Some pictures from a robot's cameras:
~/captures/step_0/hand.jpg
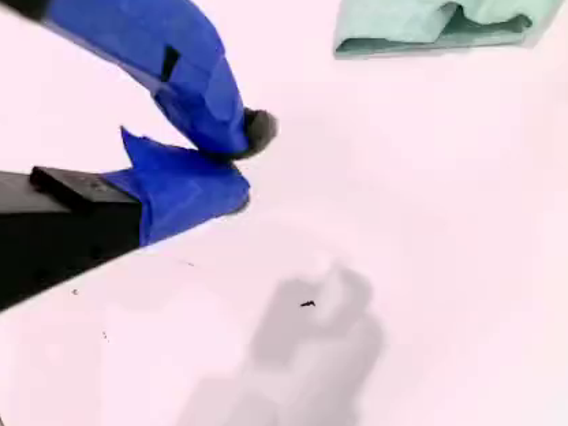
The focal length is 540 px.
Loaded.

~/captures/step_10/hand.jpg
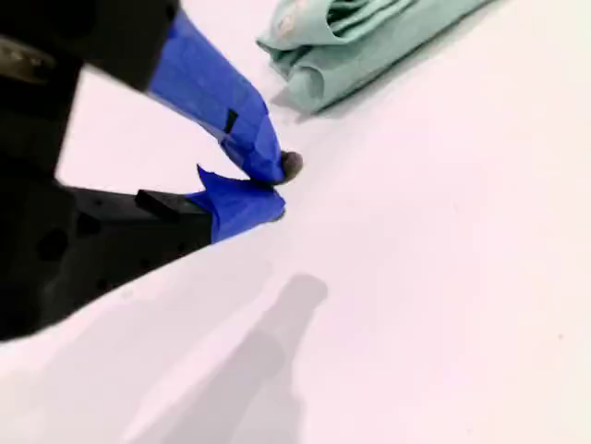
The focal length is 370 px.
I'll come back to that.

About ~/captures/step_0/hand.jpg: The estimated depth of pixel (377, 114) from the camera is 191 millimeters.
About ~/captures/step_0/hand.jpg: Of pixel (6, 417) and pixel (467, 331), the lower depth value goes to pixel (467, 331).
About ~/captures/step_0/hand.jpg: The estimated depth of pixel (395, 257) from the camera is 176 millimeters.
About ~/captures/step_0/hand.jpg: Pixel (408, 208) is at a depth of 178 millimeters.
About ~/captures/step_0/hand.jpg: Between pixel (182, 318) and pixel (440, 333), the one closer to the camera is pixel (440, 333).
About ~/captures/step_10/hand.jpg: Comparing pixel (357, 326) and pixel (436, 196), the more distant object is pixel (436, 196).
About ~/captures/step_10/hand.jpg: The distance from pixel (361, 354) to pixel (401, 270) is 35 millimeters.
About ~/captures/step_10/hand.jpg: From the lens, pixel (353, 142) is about 196 millimeters away.
